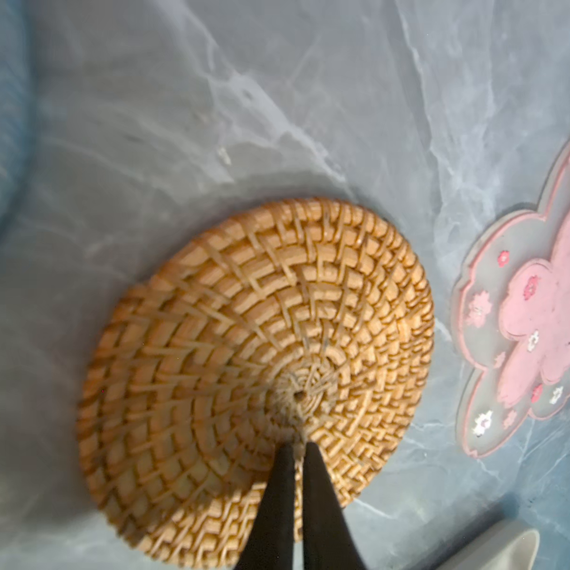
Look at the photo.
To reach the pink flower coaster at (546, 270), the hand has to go right.
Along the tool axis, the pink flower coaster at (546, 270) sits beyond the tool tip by 0.07m.
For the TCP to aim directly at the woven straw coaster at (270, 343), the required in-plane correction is 0.01m left and 0.04m up.
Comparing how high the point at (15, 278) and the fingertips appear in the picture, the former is higher.
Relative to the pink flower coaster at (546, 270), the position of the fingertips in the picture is lower.
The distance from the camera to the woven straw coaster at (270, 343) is 0.08m.
